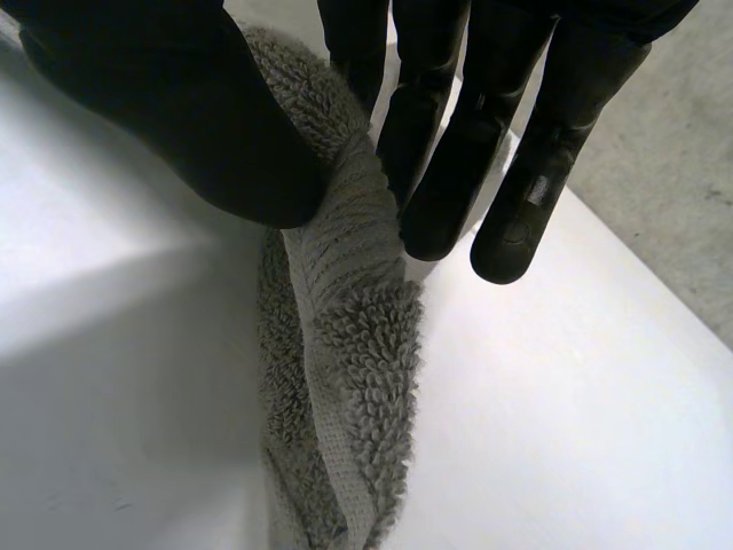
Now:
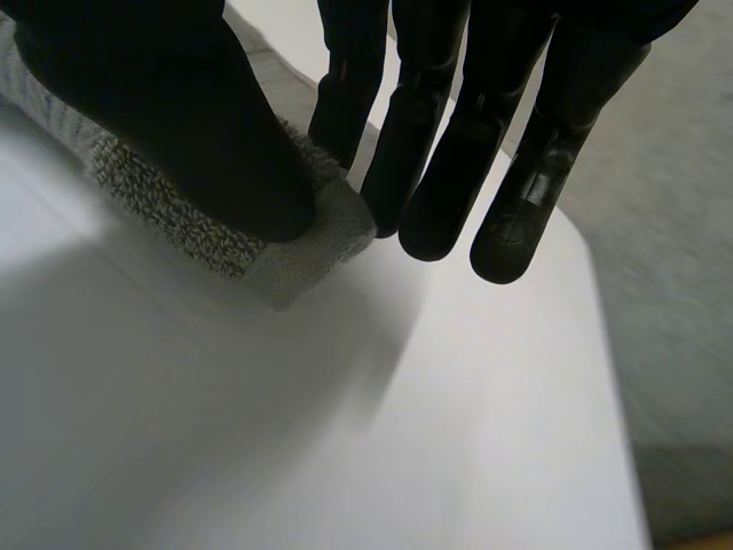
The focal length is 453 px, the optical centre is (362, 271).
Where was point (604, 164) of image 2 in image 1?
out of view
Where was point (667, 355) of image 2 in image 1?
out of view
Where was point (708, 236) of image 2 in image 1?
out of view
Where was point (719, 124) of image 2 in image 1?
out of view
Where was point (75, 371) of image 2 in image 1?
out of view
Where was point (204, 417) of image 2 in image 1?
out of view
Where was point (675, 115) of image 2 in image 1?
out of view
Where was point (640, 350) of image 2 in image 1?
out of view
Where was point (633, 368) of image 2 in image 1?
out of view
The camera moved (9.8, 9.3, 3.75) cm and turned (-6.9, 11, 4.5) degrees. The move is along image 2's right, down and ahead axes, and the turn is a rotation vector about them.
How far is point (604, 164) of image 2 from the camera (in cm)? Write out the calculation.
In image 1: out of view, so can't triangulate
Depth ≈ 56.9 cm
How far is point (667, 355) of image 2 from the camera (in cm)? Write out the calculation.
In image 1: out of view, so can't triangulate
Depth ≈ 65.2 cm
